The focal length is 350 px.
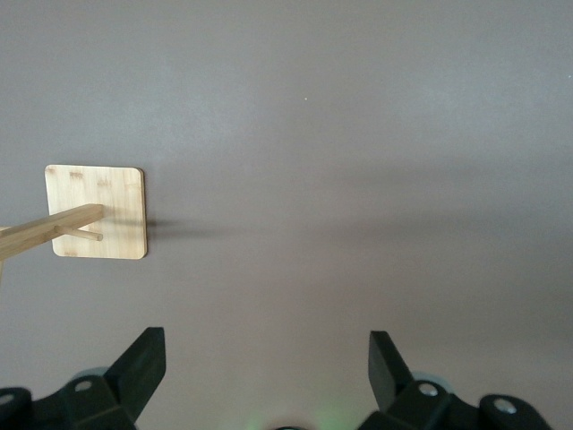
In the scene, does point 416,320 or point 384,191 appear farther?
point 416,320

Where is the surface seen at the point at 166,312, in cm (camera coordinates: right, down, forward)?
(-22.8, 17.3, 64.1)

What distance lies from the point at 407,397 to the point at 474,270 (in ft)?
1.996

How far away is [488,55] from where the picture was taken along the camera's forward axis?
0.555 metres

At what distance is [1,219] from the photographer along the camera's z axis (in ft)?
1.963

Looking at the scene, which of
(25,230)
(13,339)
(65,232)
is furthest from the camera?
(13,339)

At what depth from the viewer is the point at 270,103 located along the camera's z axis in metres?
0.566

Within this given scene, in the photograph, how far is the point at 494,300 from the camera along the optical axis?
646 millimetres

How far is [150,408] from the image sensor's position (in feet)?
2.249

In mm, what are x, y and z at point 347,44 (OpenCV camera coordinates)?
(93, -277, 548)

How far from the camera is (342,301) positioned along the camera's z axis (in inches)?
25.26

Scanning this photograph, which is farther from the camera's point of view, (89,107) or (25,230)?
(89,107)

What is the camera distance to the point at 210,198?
0.597 meters

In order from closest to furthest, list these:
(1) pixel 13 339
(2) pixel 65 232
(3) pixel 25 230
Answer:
(3) pixel 25 230
(2) pixel 65 232
(1) pixel 13 339

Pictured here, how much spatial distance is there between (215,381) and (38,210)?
17.60 inches

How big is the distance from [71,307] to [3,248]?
318mm

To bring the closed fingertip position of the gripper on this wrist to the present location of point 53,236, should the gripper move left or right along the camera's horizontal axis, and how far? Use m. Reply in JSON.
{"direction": "left", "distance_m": 0.297}

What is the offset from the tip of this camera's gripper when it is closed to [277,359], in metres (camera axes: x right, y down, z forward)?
(-0.013, 0.208, 0.501)

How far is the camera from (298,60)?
55.2cm

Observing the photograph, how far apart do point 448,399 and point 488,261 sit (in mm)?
617

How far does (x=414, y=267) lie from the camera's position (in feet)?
2.066

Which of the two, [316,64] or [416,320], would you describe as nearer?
[316,64]

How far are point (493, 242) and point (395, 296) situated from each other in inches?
7.91

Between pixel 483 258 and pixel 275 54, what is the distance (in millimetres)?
508

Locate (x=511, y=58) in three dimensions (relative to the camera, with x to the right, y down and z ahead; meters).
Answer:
(0.360, -0.259, 0.557)

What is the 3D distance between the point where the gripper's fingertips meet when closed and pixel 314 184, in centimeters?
45.1

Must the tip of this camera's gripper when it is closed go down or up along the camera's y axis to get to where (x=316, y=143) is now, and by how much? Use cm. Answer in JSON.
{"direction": "up", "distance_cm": 18.8}
